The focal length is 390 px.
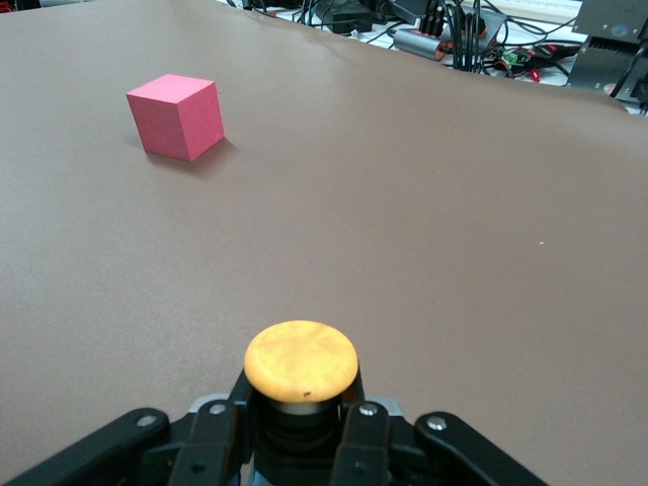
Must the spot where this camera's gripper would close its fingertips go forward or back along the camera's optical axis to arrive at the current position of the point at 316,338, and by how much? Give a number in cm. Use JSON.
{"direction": "back", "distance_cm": 2.7}

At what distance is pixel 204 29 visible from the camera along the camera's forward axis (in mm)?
745

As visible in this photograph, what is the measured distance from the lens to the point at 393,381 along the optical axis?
0.212m

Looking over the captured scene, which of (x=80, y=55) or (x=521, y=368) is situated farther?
(x=80, y=55)

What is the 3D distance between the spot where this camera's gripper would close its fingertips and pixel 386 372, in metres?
0.068

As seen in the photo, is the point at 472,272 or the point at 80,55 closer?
the point at 472,272

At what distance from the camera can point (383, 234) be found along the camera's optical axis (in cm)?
30.2

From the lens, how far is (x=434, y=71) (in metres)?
0.574

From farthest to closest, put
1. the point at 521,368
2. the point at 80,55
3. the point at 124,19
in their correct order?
the point at 124,19, the point at 80,55, the point at 521,368

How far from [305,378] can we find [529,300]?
19.1 centimetres

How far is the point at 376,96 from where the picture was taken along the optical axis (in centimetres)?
50.3

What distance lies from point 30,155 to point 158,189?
16.0 centimetres

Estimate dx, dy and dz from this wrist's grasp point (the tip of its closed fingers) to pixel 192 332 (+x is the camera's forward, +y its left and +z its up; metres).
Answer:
(0.071, 0.070, 0.011)

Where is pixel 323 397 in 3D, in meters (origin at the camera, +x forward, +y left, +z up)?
(0.121, 0.001, -0.046)

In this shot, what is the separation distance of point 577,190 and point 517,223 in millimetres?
84

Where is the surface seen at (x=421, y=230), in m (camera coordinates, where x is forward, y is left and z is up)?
(0.306, -0.074, 0.013)

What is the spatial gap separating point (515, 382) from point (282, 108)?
0.388m

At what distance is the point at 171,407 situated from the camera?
0.659 ft

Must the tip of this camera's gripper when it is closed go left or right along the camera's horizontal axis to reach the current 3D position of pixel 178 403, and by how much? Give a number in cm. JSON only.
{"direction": "left", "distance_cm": 6.7}

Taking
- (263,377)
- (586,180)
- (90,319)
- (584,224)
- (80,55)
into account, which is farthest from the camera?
(80,55)

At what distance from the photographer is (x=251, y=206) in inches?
12.98

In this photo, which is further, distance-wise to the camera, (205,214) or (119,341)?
(205,214)

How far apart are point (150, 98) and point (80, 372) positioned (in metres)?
0.245

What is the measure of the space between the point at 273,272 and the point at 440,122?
0.955ft

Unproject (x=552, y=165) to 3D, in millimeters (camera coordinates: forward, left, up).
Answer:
(379, -219, 80)

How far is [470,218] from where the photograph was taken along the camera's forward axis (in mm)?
317

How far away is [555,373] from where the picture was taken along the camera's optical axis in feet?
0.707
